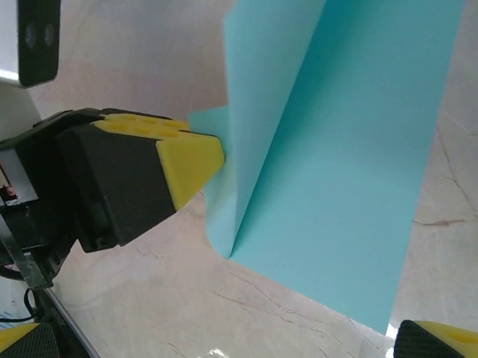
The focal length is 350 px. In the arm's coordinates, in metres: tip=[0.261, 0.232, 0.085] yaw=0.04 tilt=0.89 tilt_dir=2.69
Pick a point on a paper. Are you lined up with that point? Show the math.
Paper: at (325, 229)
Spot straight below the gripper: (362, 281)
Offset right in the picture ≈ -0.018 m
Offset up in the picture ≈ 0.020 m
Picture right, in the arm's axes = (cos(yaw), sin(yaw)) = (cos(0.04), sin(0.04)) = (0.999, 0.040)
Picture up, in the arm's axes = (-sin(yaw), cos(yaw)) = (-0.040, 0.999)
Move = offset right · picture right + offset up · picture up = -0.018 · (0.999, 0.040) + 0.020 · (-0.040, 0.999) = (-0.019, 0.019) m
Target = tip + move = (0.261, 0.232) + (-0.019, 0.019) = (0.242, 0.251) m
Distance to move = √((-0.019)² + 0.019²) = 0.027 m
Lined up (within 0.02 m)? 0.027 ≥ 0.02, so no
